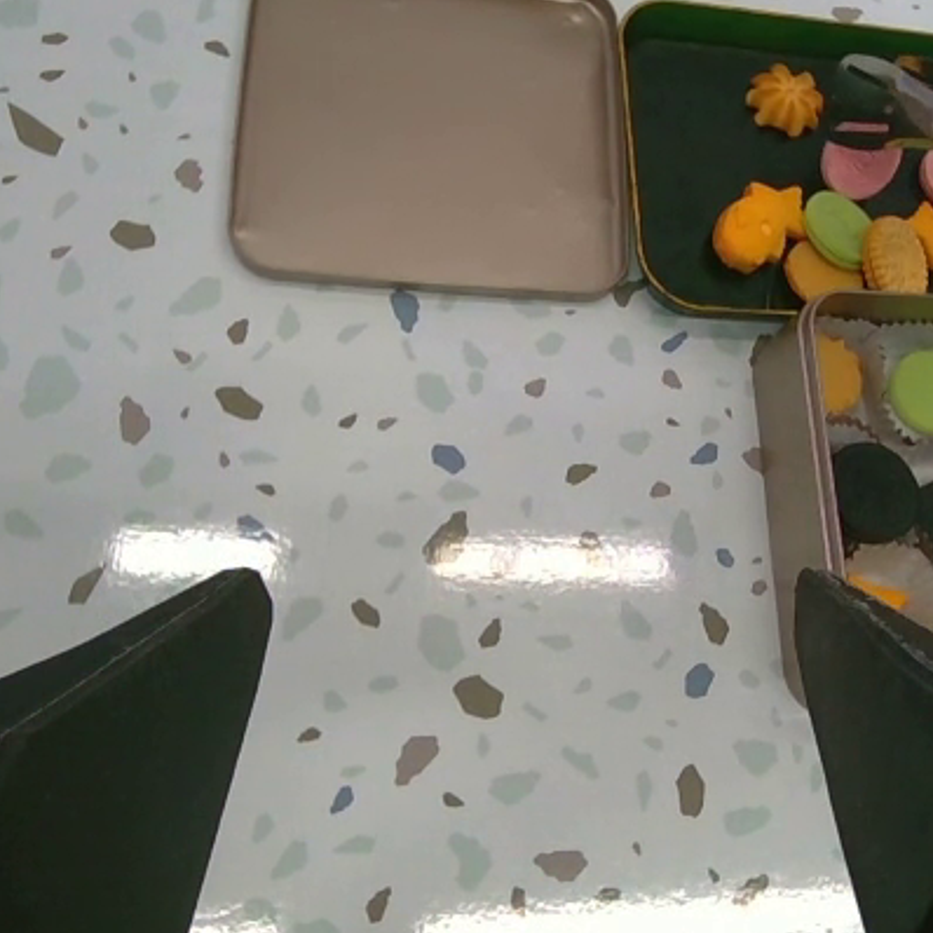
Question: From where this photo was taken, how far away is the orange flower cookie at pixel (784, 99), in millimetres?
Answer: Around 488 millimetres

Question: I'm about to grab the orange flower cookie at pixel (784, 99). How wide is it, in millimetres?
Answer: Around 41 millimetres

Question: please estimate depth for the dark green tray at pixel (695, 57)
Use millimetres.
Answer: Around 502 millimetres

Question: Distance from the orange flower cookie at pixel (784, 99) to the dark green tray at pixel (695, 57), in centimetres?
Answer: Around 6 centimetres

